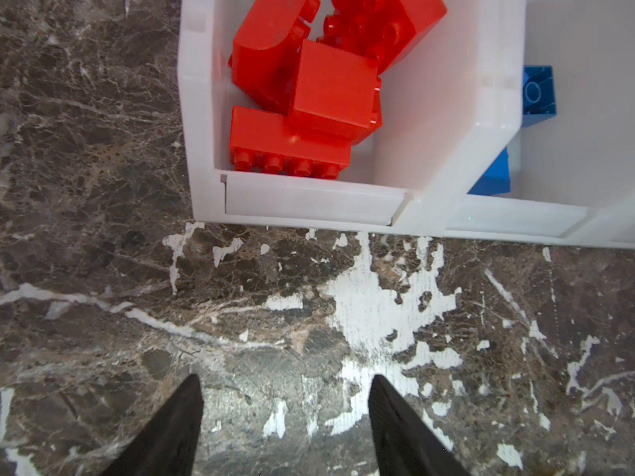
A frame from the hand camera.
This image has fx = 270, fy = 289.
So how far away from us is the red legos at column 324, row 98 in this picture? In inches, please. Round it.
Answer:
about 5 inches
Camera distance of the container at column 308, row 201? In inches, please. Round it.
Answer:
about 5 inches
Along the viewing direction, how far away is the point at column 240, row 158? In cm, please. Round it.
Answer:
about 13 centimetres
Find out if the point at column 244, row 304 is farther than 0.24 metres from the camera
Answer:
no
